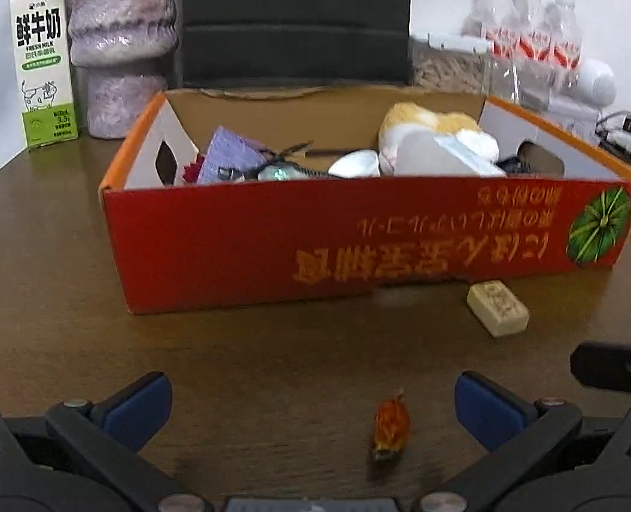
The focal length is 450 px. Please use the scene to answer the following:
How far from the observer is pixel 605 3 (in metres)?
0.546

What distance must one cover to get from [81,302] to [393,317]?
0.575ft

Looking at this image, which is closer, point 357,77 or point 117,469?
point 117,469

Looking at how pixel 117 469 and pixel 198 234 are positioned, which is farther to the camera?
pixel 198 234

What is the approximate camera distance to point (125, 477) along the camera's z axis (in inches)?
2.54

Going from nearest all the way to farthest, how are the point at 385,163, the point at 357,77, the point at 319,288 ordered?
the point at 319,288
the point at 385,163
the point at 357,77

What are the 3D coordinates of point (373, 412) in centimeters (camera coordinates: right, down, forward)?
(2.4, 6.5, 17.6)

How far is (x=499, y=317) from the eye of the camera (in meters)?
0.213

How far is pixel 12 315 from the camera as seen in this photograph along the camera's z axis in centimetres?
21.5

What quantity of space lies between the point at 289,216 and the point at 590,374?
14.8 cm

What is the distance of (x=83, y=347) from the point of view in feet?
0.656

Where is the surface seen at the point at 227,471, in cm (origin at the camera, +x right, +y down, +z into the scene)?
(-3.3, 8.0, 15.0)

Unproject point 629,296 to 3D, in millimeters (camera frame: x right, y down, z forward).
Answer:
(214, 26, 249)

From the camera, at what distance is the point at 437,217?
220 millimetres

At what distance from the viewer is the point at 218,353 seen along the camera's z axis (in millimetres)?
203

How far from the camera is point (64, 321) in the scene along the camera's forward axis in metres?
0.215

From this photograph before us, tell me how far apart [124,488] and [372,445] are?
0.119 meters

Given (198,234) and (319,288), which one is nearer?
(198,234)

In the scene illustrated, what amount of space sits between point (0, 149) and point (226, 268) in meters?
0.610

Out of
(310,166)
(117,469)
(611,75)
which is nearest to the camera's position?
(117,469)

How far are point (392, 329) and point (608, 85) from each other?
0.621m

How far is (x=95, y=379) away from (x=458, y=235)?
195 mm

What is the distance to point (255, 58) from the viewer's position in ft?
1.526
